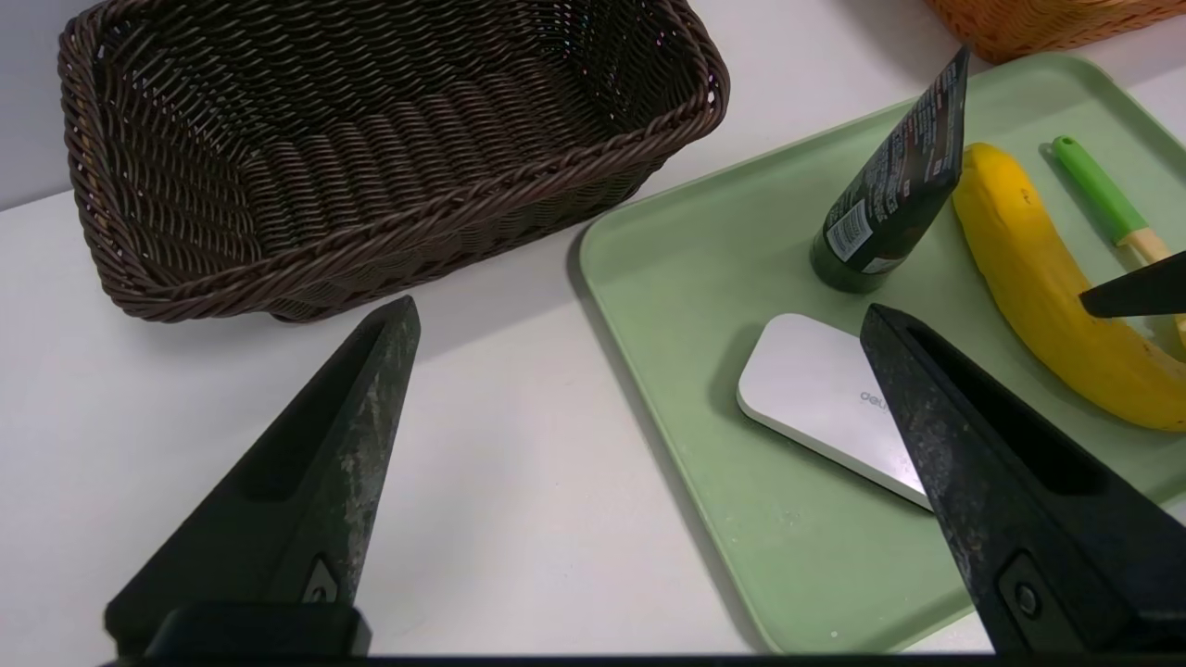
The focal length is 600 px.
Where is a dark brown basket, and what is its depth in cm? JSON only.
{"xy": [372, 140], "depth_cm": 38.4}
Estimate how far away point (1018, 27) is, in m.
0.382
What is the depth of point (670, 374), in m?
0.329
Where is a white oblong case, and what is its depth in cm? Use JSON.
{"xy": [815, 397], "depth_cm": 29.2}
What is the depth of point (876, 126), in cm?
39.5
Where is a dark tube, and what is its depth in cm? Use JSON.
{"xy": [889, 195], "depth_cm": 27.1}
